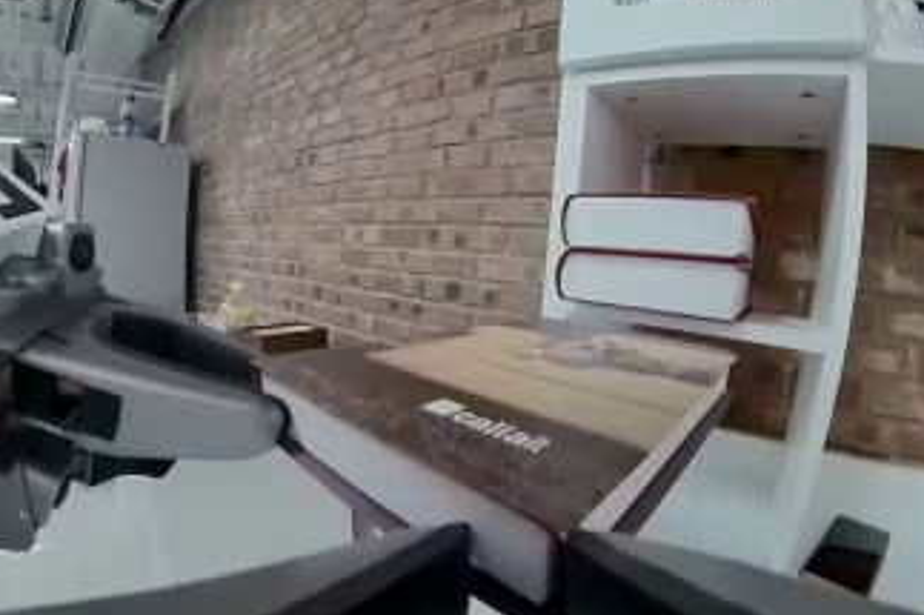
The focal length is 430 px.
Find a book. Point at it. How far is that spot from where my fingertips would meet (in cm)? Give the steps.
Where the fingertips would meet: pixel (500, 526), depth ~ 10.7 cm
Book: pixel (593, 278), depth ~ 40.1 cm
Forward = object depth - fingertip depth = 40.1 - 10.7 = 29.4 cm
Right of the fingertips ~ 7.0 cm
Down from the fingertips ~ -9.5 cm
Straight-line distance = sqrt(forward**2 + right**2 + down**2) = sqrt(29.4**2 + 7.0**2 + (-9.5)**2) = 31.7 cm
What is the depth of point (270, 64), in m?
1.33
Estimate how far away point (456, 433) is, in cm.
13.1
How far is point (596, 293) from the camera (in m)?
0.40
